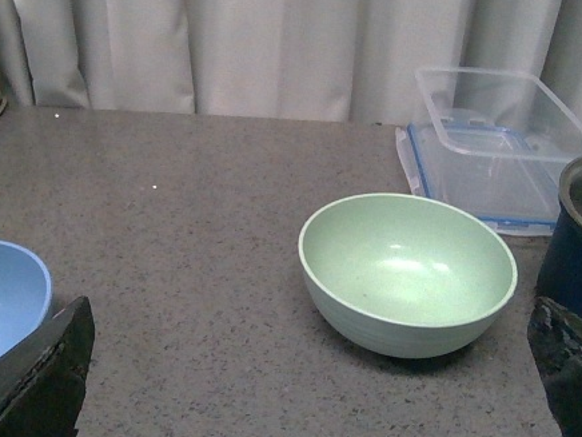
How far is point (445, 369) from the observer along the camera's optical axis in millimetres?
343

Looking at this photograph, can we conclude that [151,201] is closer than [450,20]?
Yes

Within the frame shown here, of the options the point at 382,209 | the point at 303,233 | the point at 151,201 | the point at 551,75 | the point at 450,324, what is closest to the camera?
the point at 450,324

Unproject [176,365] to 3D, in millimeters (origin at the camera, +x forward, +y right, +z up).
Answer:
(335, -72, -92)

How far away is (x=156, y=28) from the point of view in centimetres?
60.2

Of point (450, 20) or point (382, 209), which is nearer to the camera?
point (382, 209)

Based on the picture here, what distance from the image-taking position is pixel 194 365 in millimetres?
336

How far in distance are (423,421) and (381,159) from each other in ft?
1.07

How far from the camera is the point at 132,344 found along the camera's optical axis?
1.143 ft

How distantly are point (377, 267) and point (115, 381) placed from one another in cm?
20.1

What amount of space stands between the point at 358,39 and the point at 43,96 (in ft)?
1.34

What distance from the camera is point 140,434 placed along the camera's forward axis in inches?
11.58

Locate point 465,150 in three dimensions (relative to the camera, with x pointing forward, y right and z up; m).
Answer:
(0.437, 0.140, 0.055)

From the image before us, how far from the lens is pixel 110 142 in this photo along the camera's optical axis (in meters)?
0.60

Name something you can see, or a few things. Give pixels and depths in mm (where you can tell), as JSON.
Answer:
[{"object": "clear plastic container", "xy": [495, 146]}, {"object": "green bowl", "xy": [407, 271], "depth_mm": 405}]

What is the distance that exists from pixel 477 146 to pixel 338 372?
1.244ft

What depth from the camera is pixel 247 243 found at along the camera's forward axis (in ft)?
1.46

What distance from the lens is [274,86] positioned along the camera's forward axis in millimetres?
642
